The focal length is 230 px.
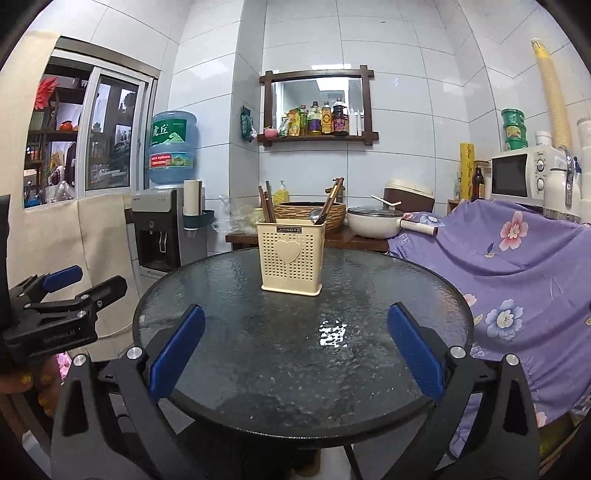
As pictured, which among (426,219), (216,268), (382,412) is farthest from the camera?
(426,219)

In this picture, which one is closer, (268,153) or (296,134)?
(296,134)

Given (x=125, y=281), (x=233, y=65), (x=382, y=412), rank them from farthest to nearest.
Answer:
(x=233, y=65), (x=382, y=412), (x=125, y=281)

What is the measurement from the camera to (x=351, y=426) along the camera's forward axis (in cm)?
16.8

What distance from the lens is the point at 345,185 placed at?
139.2 cm

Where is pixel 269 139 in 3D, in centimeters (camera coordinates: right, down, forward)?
(-16.9, -63.5, 135.8)

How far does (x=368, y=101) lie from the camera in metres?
1.21

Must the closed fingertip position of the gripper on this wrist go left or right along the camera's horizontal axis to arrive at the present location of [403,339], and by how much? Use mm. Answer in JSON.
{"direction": "right", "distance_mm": 52}

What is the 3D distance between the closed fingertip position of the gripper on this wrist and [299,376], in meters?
0.19

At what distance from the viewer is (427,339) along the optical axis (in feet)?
0.26

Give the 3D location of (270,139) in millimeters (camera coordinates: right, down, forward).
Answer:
(-159, -634, 1355)

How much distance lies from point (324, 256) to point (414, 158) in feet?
3.26

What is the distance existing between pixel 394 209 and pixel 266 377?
998 mm

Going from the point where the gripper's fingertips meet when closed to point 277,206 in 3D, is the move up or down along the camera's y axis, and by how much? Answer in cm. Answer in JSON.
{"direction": "up", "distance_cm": 19.1}

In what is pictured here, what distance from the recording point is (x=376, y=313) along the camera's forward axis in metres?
0.40

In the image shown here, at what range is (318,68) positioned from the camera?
1247 millimetres

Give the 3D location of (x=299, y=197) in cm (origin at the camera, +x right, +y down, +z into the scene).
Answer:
(2.9, -26.6, 147.5)

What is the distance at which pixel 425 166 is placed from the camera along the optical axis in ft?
4.07

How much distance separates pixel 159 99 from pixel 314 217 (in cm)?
133.6

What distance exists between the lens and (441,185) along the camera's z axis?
1236mm

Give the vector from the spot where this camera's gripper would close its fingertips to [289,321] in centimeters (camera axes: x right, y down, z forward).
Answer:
(-1.2, 11.2, 25.9)

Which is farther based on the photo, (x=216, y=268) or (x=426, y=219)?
(x=426, y=219)

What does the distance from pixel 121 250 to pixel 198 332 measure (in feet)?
3.95

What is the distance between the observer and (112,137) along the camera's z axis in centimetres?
86.3

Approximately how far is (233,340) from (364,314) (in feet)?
0.79

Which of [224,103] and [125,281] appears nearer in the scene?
[125,281]

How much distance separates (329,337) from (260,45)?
185.6 centimetres
